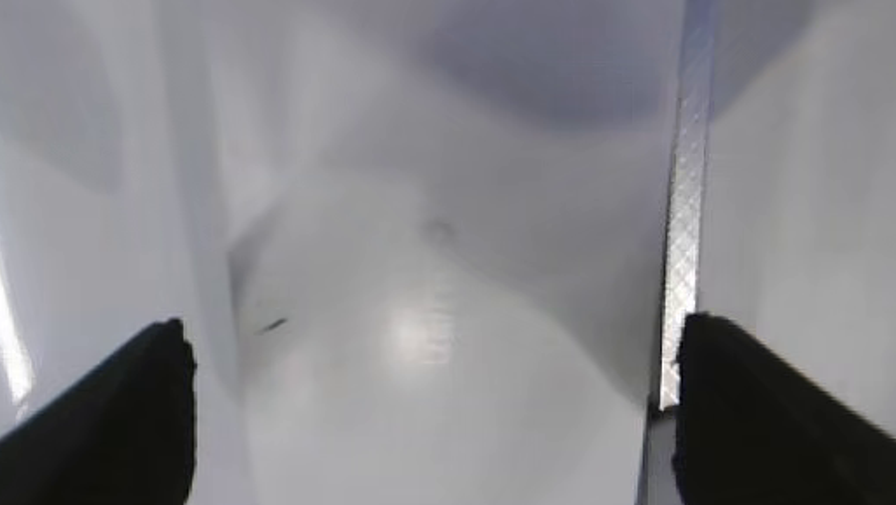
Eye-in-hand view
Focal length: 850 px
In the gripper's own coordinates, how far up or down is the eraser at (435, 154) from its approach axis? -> 2.6 cm up
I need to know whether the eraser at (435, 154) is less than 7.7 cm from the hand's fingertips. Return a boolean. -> true
